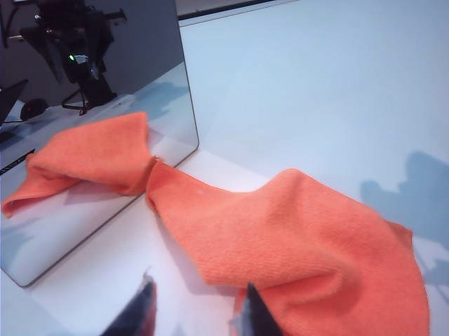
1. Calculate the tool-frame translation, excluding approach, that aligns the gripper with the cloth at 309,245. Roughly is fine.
Right 7 cm and down 9 cm.
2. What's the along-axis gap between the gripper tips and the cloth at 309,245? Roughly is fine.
12 cm.
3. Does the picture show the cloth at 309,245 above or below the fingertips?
Above.
